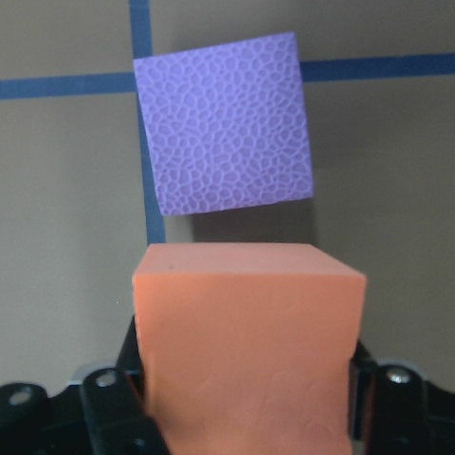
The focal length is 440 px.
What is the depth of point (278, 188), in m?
0.156
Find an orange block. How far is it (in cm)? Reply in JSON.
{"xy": [247, 326], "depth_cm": 11.7}
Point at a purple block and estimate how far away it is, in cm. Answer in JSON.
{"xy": [224, 111], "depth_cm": 15.1}
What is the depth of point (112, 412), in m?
0.093
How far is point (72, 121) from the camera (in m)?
0.228
